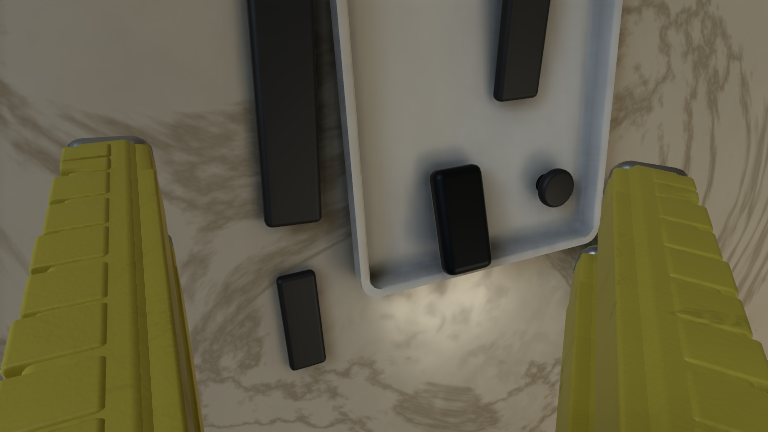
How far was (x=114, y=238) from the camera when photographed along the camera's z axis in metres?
0.093

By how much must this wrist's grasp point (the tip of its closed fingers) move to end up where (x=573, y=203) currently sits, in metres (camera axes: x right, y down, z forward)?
(0.186, -0.011, 0.338)

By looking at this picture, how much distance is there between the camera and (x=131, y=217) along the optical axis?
10.0cm

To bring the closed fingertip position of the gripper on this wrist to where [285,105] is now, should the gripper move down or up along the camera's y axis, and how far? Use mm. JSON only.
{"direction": "up", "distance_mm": 76}

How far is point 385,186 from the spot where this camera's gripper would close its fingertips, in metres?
0.257

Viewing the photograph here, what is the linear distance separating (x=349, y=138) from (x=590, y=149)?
0.787 ft

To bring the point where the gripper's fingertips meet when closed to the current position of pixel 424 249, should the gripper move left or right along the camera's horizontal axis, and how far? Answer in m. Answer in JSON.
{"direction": "right", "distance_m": 0.036}

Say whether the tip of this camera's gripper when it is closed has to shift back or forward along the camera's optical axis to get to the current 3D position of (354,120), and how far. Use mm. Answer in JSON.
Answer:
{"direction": "forward", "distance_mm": 206}

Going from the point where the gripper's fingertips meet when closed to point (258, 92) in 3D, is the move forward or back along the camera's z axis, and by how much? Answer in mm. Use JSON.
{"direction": "forward", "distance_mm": 191}

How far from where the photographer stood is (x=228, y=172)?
0.360 meters

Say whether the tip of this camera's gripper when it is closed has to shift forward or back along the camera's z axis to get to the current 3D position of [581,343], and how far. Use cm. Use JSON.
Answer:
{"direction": "back", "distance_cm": 2.6}

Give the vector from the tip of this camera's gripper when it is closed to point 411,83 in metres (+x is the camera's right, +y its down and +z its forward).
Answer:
(0.022, -0.101, 0.236)

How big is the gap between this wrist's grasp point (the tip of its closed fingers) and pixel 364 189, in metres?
0.251

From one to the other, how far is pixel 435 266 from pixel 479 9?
0.700 feet

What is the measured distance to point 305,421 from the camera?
45.7 centimetres

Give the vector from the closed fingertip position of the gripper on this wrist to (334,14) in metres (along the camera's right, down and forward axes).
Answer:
(-0.034, -0.137, 0.192)

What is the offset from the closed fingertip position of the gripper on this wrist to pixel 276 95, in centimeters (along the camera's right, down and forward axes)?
(-7.4, -8.2, 19.5)

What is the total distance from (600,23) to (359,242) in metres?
0.277

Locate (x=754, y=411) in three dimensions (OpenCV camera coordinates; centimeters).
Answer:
(5.3, 2.8, 7.1)

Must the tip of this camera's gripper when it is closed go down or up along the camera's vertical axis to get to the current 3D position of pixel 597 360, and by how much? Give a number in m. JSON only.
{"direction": "down", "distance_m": 0.028}
